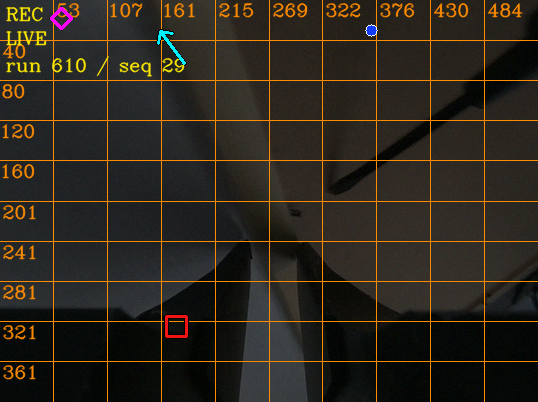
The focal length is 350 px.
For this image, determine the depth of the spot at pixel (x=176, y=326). approximately 2.6 in
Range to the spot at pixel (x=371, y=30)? approximately 4.7 in
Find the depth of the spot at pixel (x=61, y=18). approximately 3.2 in
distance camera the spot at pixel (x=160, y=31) approximately 3.6 in
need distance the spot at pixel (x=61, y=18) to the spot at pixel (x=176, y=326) approximately 2.9 in
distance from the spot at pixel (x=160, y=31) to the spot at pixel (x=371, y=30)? approximately 2.8 in
